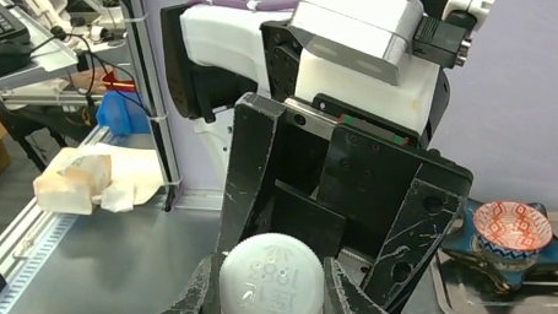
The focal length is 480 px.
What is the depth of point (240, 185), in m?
0.219
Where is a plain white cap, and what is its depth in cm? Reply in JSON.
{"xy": [270, 275], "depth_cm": 13.8}
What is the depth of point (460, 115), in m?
0.786
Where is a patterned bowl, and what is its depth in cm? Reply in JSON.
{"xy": [513, 229], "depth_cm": 75.8}
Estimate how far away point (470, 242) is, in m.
0.781
